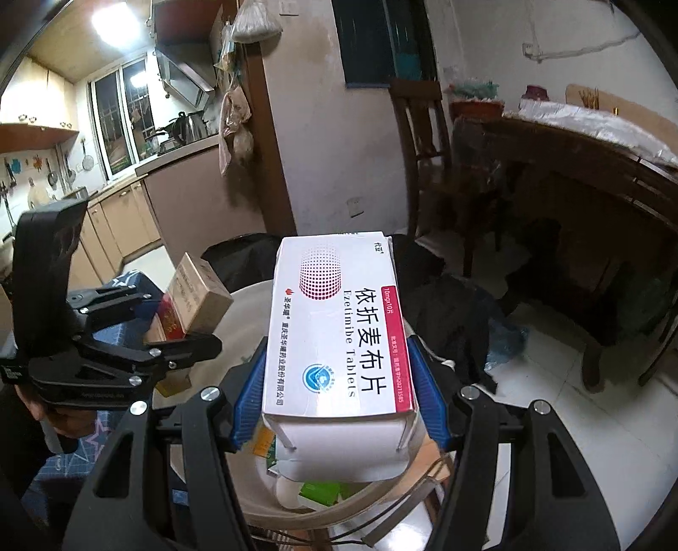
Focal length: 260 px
**Can I get the width of the white tablet box @ (339, 326), in cm? Leave out the unit.**
5.9

**Not the pixel distance, the real one: how far is the bucket @ (237, 322) from the cigarette pack @ (194, 297), in cm? Leave out the unit.**
15.4

**Which one is closer to the lens, the bucket @ (237, 322) or the cigarette pack @ (194, 297), in this image?**
cigarette pack

